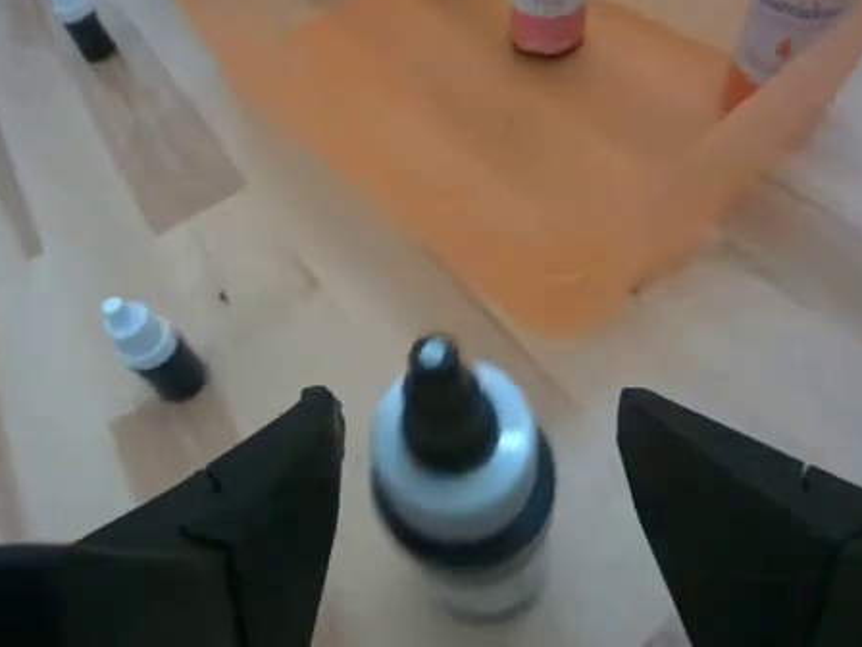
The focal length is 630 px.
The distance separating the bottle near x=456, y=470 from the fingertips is 1.8 cm.
